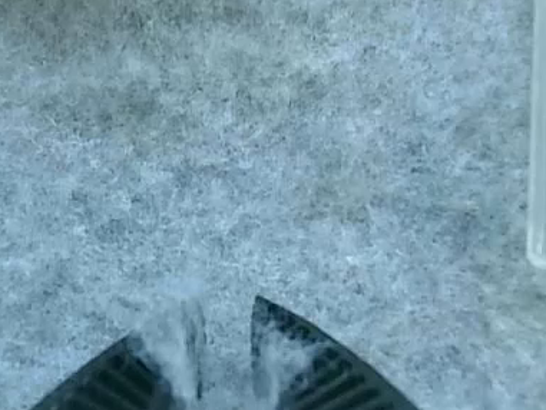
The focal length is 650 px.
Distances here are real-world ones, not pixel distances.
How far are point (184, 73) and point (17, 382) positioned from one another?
74 mm

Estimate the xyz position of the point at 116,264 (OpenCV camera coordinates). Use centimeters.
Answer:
(-3.3, 1.2, 13.3)

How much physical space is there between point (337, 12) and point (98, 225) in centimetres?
6.7

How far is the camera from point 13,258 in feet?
0.44

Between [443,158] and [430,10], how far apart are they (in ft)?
0.10

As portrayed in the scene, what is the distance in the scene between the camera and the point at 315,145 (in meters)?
0.13

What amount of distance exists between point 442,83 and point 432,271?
0.125 ft

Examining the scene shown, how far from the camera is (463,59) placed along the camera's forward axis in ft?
0.44

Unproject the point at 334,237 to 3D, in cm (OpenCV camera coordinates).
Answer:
(1.2, 0.7, 13.3)

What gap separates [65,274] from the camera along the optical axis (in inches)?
5.24

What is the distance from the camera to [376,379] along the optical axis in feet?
0.34

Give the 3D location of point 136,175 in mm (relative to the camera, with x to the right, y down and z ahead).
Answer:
(-29, -6, 135)

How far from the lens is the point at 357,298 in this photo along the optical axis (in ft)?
0.43

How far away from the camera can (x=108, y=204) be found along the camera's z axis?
0.440 ft

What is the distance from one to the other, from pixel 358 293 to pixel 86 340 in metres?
0.06

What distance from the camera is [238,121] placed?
135mm

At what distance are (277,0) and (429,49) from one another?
0.03m

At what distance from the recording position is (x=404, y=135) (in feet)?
0.44
